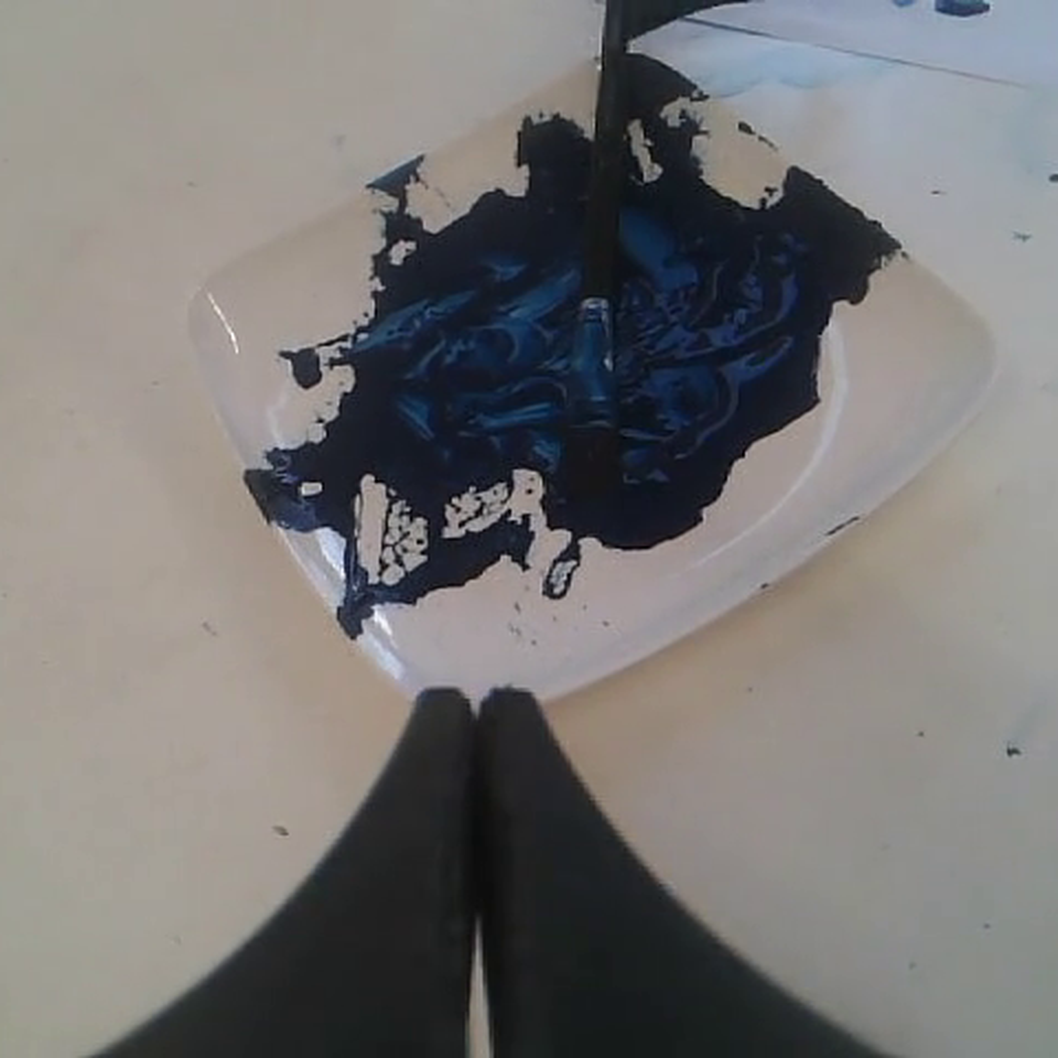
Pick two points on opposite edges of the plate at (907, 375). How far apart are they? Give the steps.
Real size ~ 24.0 cm
Edges: (300, 564), (834, 193)
Size in pixels = sqrt((834 - 300)**2 + (564 - 193)**2) = 650 px
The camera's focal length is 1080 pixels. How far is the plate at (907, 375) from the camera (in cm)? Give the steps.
Distance = focal length * real size / size in pixels = 1080 * 24.0 / 650 = 39.9 cm
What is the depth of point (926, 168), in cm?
43.1
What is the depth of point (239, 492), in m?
0.40
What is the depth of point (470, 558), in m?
0.37
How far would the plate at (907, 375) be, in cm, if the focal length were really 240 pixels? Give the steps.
Distance = focal length * real size / size in pixels = 240 * 24.0 / 650 = 8.9 cm
